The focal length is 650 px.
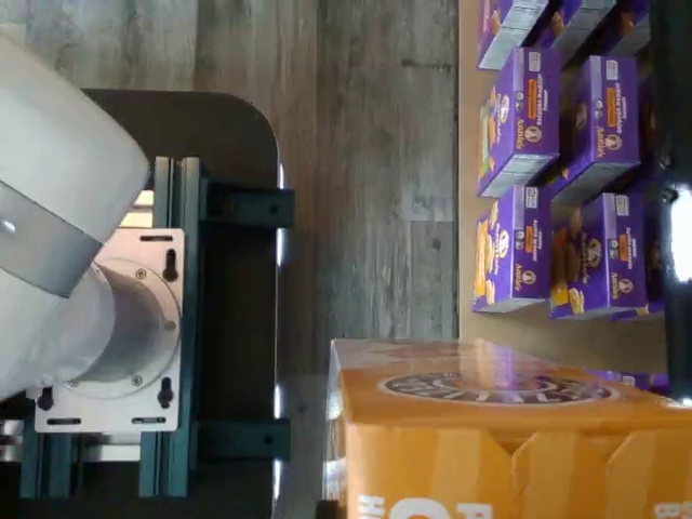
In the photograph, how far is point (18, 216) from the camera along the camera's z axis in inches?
11.56

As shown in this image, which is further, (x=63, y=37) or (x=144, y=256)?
(x=63, y=37)

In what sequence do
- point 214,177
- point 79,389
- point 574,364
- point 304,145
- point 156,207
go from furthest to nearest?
point 304,145
point 574,364
point 214,177
point 156,207
point 79,389

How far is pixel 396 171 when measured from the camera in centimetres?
107.1

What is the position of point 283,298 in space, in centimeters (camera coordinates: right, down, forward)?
(-11.3, 4.4, 102.8)

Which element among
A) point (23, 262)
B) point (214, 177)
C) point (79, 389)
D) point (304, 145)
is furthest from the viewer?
point (304, 145)

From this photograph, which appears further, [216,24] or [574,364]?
[216,24]

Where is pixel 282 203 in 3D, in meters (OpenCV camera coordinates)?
(-0.076, -0.071, 0.687)

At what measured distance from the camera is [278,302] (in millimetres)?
713

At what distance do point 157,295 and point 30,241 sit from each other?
1.025ft

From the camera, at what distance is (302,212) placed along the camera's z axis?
1053 millimetres

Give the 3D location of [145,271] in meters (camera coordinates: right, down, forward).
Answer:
(-0.196, 0.001, 0.612)

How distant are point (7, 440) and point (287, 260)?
1.627 feet

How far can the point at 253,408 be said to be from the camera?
2.224 feet

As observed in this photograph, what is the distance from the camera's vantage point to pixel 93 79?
107.4cm

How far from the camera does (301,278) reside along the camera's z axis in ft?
3.397

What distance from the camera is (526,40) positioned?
1.010 metres

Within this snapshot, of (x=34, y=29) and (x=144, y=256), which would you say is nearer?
(x=144, y=256)

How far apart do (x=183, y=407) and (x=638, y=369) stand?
26.54 inches

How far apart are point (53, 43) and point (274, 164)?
597 millimetres

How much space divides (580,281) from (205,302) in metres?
0.482

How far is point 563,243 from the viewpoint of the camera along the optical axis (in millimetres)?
914

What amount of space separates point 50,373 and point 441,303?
2.326 ft
